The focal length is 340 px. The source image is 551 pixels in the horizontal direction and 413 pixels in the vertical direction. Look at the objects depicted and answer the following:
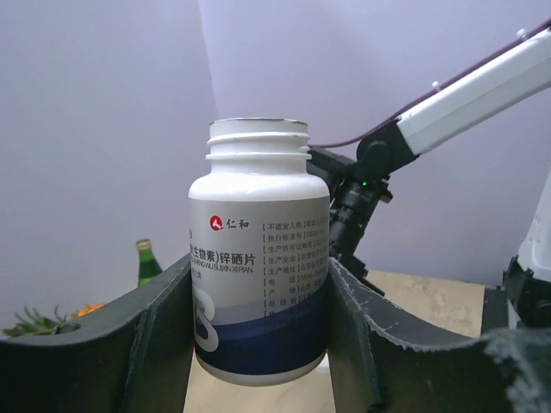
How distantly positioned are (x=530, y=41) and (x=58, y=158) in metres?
0.757

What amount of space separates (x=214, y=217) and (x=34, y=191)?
2.215 feet

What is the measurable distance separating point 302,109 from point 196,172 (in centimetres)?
33.7

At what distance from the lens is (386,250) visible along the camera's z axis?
844 mm

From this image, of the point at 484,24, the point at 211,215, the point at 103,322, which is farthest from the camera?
the point at 484,24

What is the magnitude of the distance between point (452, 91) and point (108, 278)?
73.9 cm

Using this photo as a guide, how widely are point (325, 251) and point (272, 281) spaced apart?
0.025 m

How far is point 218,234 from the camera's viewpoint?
0.341 ft

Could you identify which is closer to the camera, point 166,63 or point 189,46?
point 166,63

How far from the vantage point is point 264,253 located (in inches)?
4.04

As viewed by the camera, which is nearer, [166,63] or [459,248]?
[459,248]

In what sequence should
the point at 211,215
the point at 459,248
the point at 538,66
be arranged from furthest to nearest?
the point at 459,248 > the point at 538,66 > the point at 211,215

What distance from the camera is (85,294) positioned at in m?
0.710

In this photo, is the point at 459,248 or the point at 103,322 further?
the point at 459,248

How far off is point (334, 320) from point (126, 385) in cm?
6.6

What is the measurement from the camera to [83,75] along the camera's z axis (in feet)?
2.254

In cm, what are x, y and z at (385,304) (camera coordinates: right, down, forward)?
(3.1, 2.7, 9.4)

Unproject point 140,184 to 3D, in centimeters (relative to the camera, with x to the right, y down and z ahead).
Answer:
(-32.0, -5.2, 81.0)

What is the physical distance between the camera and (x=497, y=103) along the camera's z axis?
0.378 metres

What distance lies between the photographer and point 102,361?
6.5 centimetres

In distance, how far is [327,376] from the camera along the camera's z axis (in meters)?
0.502

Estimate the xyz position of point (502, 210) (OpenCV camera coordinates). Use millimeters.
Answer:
(468, 9, 687)

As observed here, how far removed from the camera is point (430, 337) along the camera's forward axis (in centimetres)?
6.9
